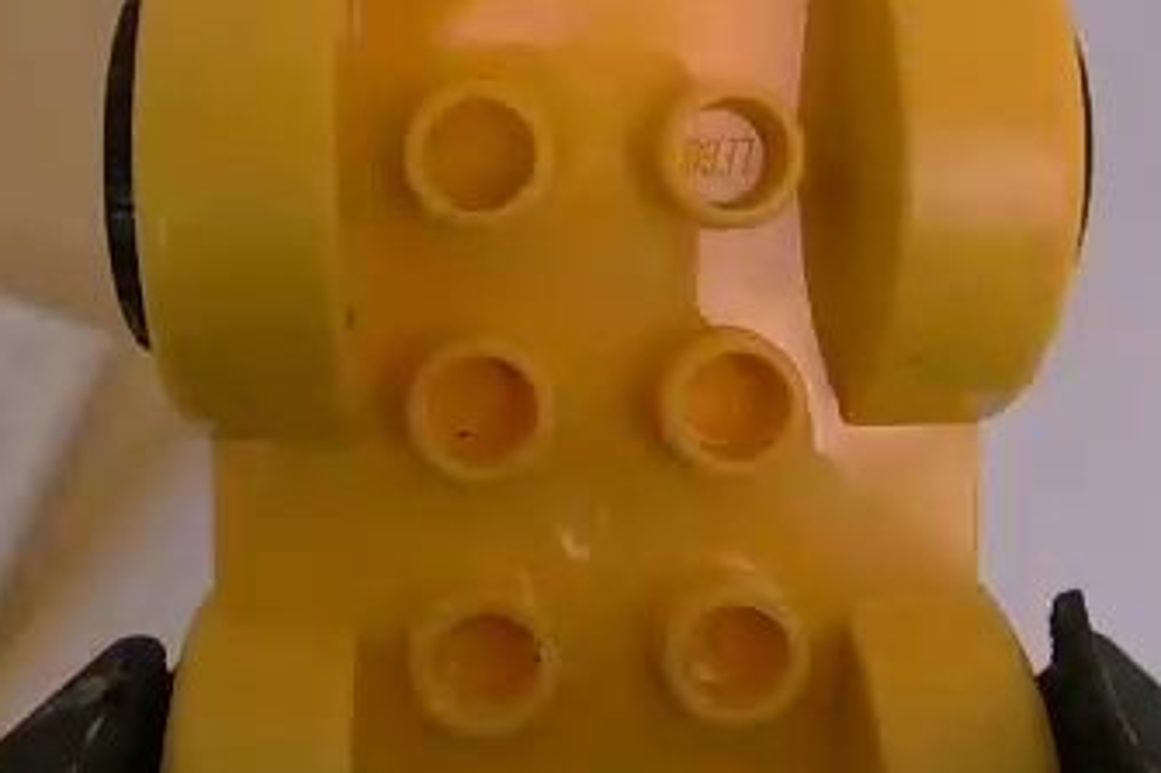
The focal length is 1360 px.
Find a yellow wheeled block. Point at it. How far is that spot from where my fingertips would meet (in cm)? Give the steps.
Where the fingertips would meet: at (570, 722), depth: about 9.5 cm
Yellow wheeled block: at (615, 157), depth: about 8.6 cm
Forward = object depth - fingertip depth = 8.6 - 9.5 = -0.9 cm
Right of the fingertips: about 0.3 cm
Down from the fingertips: about -3.9 cm
Straight-line distance = sqrt(forward^2 + right^2 + down^2) = sqrt((-0.9)^2 + 0.3^2 + (-3.9)^2) = 4.0 cm
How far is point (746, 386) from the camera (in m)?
0.086
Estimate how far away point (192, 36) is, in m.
0.074
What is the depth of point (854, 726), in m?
0.084
